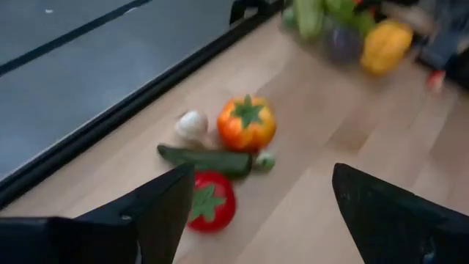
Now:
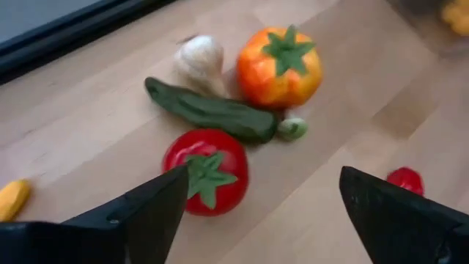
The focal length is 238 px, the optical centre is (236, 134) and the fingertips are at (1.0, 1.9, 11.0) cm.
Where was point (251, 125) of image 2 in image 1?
[233, 165]
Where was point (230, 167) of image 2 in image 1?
[222, 194]
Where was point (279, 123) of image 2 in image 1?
[254, 160]
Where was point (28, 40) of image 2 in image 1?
[79, 135]
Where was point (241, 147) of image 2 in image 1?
[228, 181]
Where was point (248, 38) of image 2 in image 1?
[222, 106]
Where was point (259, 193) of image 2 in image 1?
[249, 214]
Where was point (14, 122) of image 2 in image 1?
[70, 192]
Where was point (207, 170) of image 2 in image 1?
[205, 198]
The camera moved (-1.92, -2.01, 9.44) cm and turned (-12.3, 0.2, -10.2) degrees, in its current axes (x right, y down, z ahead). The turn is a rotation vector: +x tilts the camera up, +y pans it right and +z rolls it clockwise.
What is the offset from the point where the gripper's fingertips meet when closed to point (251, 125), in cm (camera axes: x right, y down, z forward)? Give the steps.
Same point in image 1: (233, 165)
Lens distortion: small
Corrected for the turn = (233, 165) rotated by (12.3, -0.2, 10.2) degrees = (231, 113)
Parallax in x = 231 − 251 = -20 px
Pixels from centre = 231 − 236 = -5 px
Depth = (focal length × move right − pixels from centre × move ahead) ÷ parallax = (238 × (-1.92) − (-5) × 9.44) ÷ (-20) = (-456.96 − (-47.2)) ÷ (-20) = -409.76 ÷ (-20) = 20.5 cm
Right of the camera = (x − centre x) × depth ÷ focal length = (251 − 236) × 20.5 ÷ 238 = 1.3 cm
Down from the camera = (y − centre y) × depth ÷ focal length = (125 − 134) × 20.5 ÷ 238 = -0.8 cm
From the fingertips = (right, down, depth) − fingertips = (1.3, -0.8, 20.5) − (1.0, 1.9, 11.0) = (0.3, -2.7, 9.5) cm
Between the fingers? no
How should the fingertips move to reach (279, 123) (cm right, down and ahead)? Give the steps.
Same point in image 1: (254, 160)
Lens distortion: small
Corrected for the turn = (254, 160) rotated by (12.3, -0.2, 10.2) degrees = (253, 112)
Parallax in x = 253 − 279 = -26 px
Pixels from centre = 253 − 236 = 17 px
Depth = (focal length × move right − pixels from centre × move ahead) ÷ parallax = (238 × (-1.92) − 17 × 9.44) ÷ (-26) = (-456.96 − 160.48) ÷ (-26) = -617.44 ÷ (-26) = 23.7 cm
Right of the camera = (x − centre x) × depth ÷ focal length = (279 − 236) × 23.7 ÷ 238 = 4.3 cm
Down from the camera = (y − centre y) × depth ÷ focal length = (123 − 134) × 23.7 ÷ 238 = -1.1 cm
From the fingertips = (right, down, depth) − fingertips = (4.3, -1.1, 23.7) − (1.0, 1.9, 11.0) = (3.3, -3.0, 12.7) cm
Between the fingers? no
